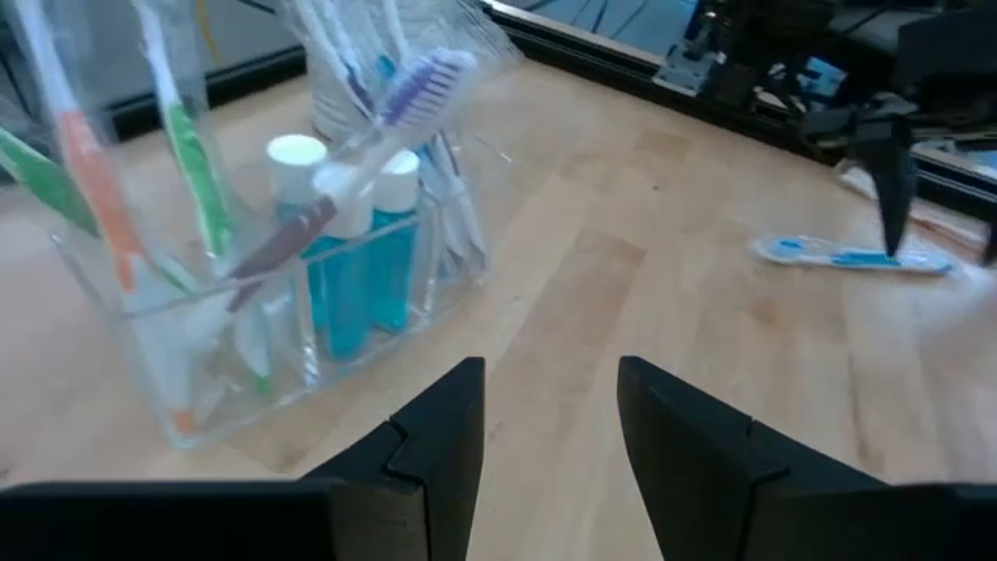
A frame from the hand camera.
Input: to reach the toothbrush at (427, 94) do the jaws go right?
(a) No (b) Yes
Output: a
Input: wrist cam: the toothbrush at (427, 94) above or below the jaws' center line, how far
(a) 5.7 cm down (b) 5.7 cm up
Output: b
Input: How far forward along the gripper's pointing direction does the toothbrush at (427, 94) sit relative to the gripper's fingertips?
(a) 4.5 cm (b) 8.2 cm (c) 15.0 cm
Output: a
